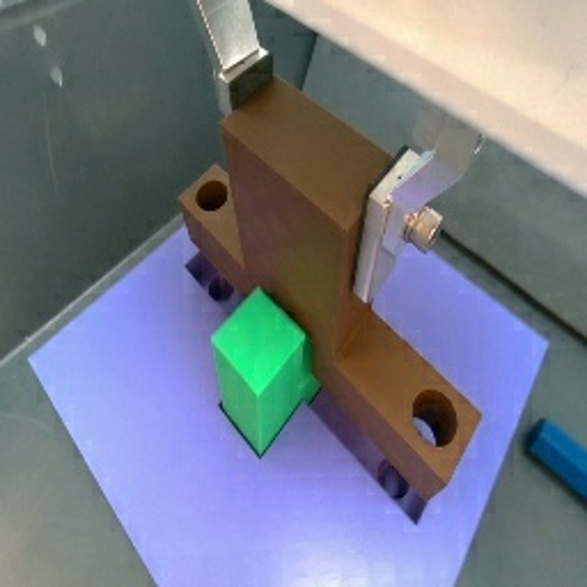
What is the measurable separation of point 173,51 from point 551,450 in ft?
1.17

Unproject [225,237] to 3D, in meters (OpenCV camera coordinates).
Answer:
(-0.034, -0.023, 0.197)

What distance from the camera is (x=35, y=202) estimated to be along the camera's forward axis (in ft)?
0.83

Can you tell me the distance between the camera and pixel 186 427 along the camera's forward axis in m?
0.19

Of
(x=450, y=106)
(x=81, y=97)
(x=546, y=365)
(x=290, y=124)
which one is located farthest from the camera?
(x=546, y=365)

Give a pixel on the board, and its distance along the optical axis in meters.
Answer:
[138,436], 0.189 meters

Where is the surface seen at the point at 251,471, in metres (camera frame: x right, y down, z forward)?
(-0.019, 0.069, 0.184)

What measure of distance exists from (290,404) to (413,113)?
0.870 feet

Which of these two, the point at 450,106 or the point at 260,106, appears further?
the point at 260,106

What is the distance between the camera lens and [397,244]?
0.359ft

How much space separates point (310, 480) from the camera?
18.4cm

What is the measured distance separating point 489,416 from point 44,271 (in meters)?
0.31

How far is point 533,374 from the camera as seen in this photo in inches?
8.54

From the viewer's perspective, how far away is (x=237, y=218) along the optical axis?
15.9cm

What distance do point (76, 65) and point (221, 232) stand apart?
0.15m

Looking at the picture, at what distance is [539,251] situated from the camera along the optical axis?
302mm

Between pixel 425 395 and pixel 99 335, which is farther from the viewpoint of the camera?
pixel 99 335

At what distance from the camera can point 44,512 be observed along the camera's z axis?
0.712 ft
